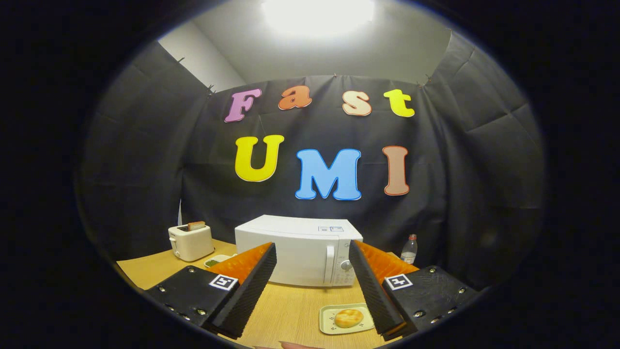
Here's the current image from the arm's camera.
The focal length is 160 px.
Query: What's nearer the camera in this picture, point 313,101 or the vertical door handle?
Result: The vertical door handle
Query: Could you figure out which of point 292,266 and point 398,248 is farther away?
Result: Point 398,248
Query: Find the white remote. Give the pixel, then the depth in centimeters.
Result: No white remote in view
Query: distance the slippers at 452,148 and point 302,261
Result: Can't see any slippers
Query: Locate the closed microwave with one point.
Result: 298,252
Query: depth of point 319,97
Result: 90.7 centimetres
